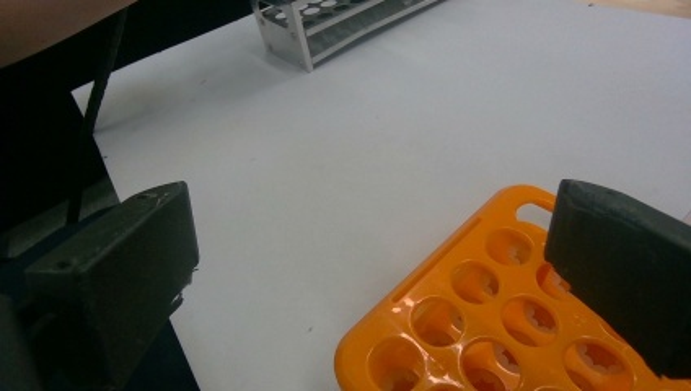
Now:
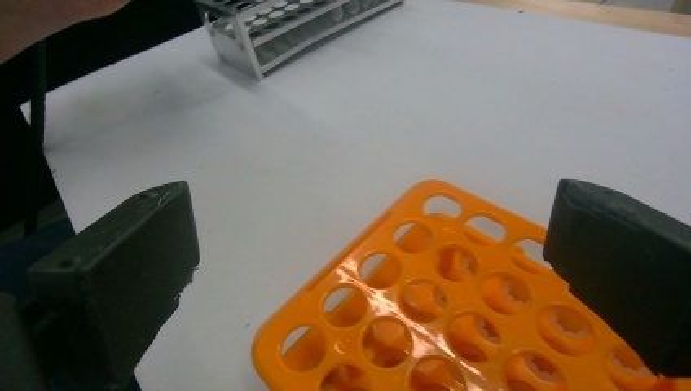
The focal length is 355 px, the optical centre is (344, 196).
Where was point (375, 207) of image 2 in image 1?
[443, 210]
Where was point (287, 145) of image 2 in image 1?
[343, 140]
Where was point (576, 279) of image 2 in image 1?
on the gripper
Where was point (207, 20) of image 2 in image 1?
[258, 7]
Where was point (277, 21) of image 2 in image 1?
[330, 11]
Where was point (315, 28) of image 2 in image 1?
[368, 19]
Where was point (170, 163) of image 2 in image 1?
[221, 154]
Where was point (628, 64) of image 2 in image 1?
out of view
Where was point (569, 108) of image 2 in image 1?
[657, 110]
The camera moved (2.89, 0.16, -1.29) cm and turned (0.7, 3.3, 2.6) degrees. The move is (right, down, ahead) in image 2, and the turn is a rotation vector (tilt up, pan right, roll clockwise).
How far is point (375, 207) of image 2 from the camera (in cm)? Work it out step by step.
In image 1: (443, 210)
Lens distortion: small
Corrected for the turn = (443, 210) rotated by (-0.7, -3.3, -2.6) degrees = (422, 210)
Parallax in x = 422 − 375 = 47 px
Pixels from centre = 422 − 344 = 78 px
Depth = (focal length × move right − pixels from centre × move ahead) ÷ parallax = (355 × 2.89 − 78 × (-1.29)) ÷ 47 = (1025.95 − (-100.62)) ÷ 47 = 1126.57 ÷ 47 = 24.0 cm
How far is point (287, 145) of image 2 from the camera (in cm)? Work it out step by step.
In image 1: (343, 140)
Lens distortion: small
Corrected for the turn = (343, 140) rotated by (-0.7, -3.3, -2.6) degrees = (320, 145)
Parallax in x = 320 − 287 = 33 px
Pixels from centre = 320 − 344 = -24 px
Depth = (focal length × move right − pixels from centre × move ahead) ÷ parallax = (355 × 2.89 − (-24) × (-1.29)) ÷ 33 = (1025.95 − 30.96) ÷ 33 = 994.99 ÷ 33 = 30.2 cm
